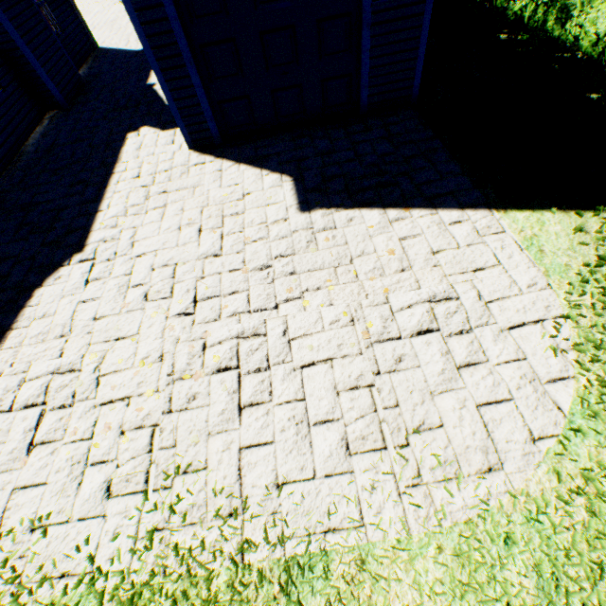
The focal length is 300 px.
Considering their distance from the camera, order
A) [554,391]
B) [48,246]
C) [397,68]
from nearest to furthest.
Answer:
[554,391], [48,246], [397,68]

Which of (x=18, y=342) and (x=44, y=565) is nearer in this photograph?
(x=44, y=565)

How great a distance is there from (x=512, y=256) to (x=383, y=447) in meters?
3.15

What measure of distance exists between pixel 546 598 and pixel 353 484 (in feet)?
5.27

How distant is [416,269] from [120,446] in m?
4.27

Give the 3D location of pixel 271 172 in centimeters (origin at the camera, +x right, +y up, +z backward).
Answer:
(-63, 258, -602)

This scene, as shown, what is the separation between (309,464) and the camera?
3.07 m

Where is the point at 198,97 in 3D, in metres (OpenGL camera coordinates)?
(-2.11, 4.15, -6.11)

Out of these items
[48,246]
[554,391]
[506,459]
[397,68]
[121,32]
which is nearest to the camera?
[506,459]

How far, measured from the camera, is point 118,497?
3.12m

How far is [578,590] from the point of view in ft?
7.70

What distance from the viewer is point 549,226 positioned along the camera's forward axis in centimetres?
436

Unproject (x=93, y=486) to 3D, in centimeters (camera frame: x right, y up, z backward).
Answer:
(-223, -195, -322)

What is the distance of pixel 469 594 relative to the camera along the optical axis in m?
2.41

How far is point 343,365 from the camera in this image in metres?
3.60

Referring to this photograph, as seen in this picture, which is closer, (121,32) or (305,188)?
(305,188)

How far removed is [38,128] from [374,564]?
12.7 meters

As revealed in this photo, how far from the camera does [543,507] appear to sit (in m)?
2.65

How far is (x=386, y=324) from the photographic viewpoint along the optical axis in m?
3.83

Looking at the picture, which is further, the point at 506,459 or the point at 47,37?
the point at 47,37

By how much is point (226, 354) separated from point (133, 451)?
1.43 m

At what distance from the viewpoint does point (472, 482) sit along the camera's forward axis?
281cm

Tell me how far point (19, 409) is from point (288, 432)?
11.4ft
